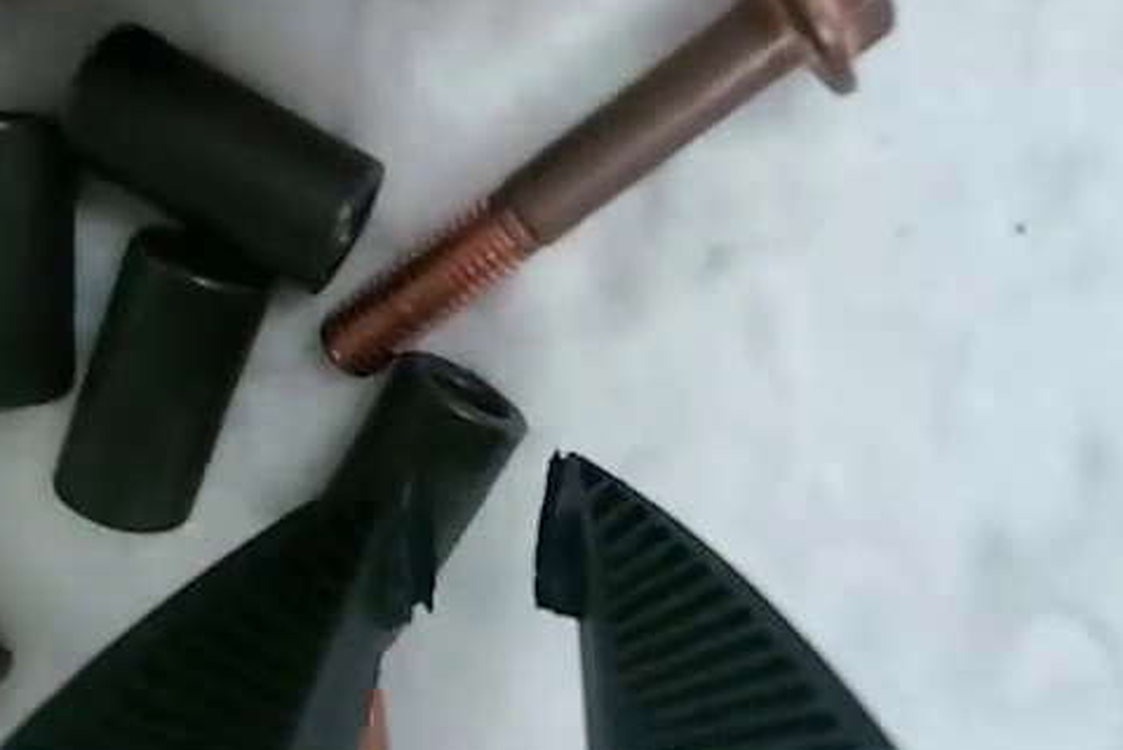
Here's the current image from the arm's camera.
Input: Estimate the physical length of the sleeves at [222, 151] from the picture. I need it in centimeters. Roughly is fine.
Output: Approx. 4 centimeters.
Input: how far is it the bolts at [658, 137] to the sleeves at [222, 151]
I need it in centimeters. Roughly is fine.
Output: Approx. 5 centimeters.
Input: Tell me if the sleeves at [222, 151] is wider than 3 centimeters. (Y/N)
Output: N.
Input: Please tell me the depth of the bolts at [658, 137] as seen from the camera. I need it in centimeters. Roughly is fine.
Output: Approx. 12 centimeters.
